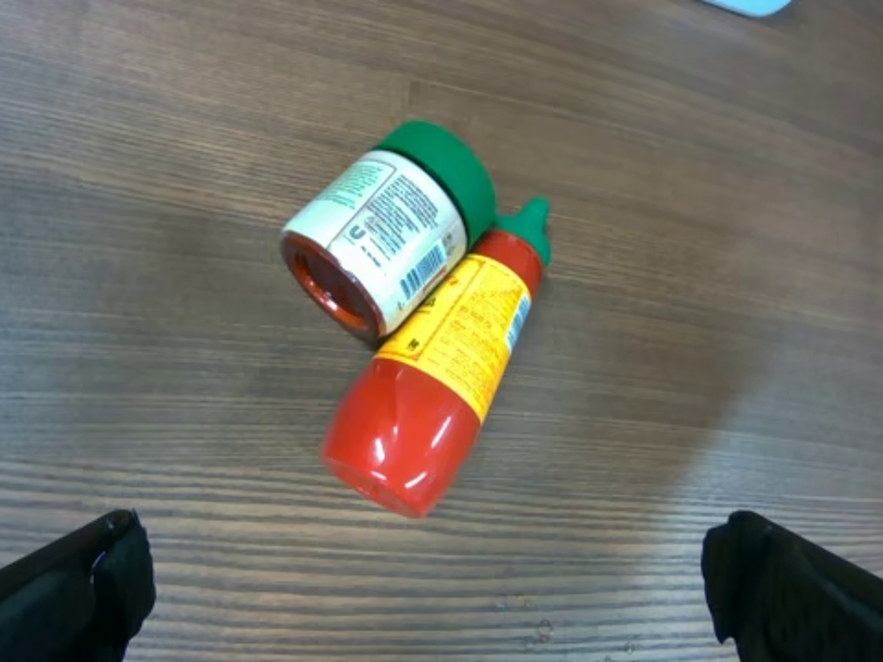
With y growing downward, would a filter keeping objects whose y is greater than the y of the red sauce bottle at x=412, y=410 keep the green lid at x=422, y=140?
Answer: no
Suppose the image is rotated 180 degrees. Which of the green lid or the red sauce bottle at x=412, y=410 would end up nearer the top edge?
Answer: the red sauce bottle
